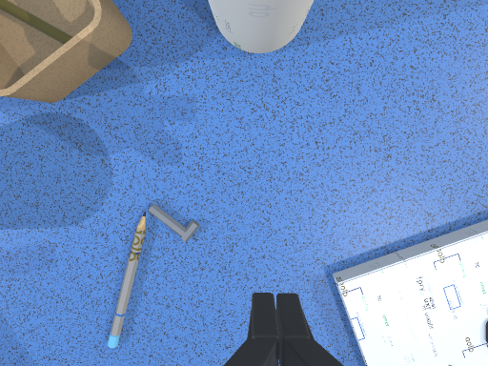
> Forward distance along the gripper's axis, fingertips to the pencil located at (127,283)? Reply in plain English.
0.137 m from the fingertips.
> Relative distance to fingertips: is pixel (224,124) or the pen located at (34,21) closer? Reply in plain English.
pixel (224,124)
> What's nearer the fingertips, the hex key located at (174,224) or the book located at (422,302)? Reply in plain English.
The hex key — that one's closer.
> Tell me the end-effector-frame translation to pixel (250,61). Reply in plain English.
About 0.010 m to the left, 0.114 m up and 0.150 m forward.
